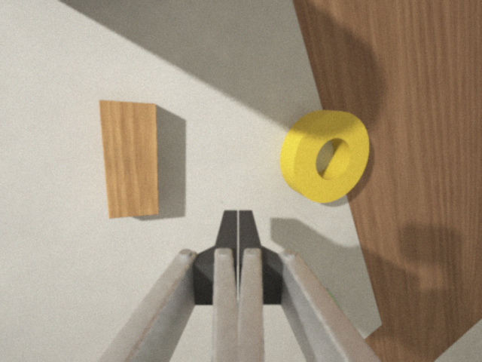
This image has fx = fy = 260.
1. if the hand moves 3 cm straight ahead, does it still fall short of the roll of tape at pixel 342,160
yes
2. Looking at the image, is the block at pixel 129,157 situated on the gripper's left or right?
left
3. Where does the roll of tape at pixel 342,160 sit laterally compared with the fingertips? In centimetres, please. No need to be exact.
8 cm right
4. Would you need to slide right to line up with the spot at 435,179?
yes
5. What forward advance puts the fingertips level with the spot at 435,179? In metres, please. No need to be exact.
0.13 m
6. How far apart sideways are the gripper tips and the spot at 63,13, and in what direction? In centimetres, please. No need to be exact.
8 cm left
